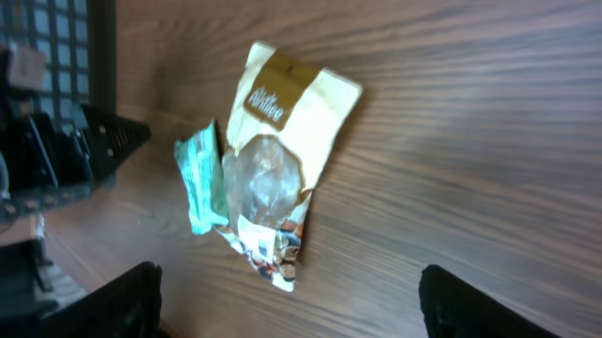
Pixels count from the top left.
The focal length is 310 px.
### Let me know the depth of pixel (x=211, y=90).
37.6 cm

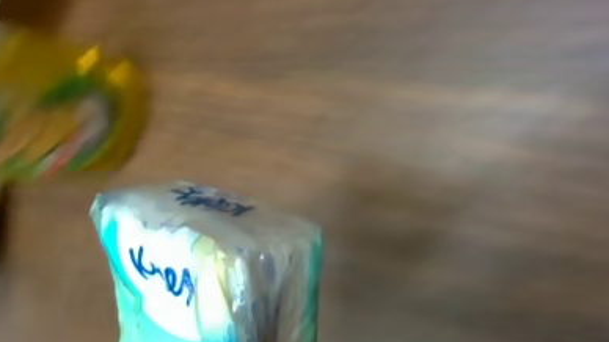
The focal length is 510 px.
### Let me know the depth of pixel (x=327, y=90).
21.0 cm

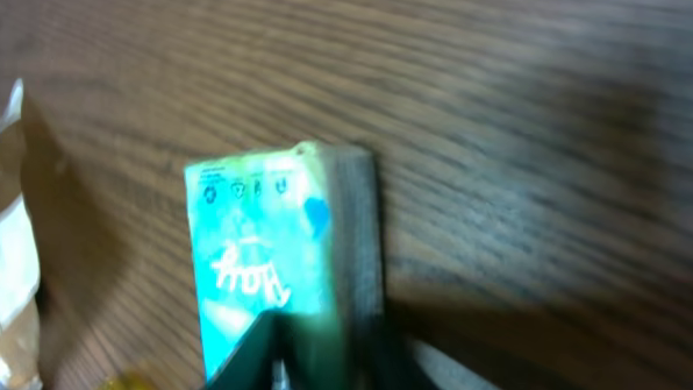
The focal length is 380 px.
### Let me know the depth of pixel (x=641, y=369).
7.8 cm

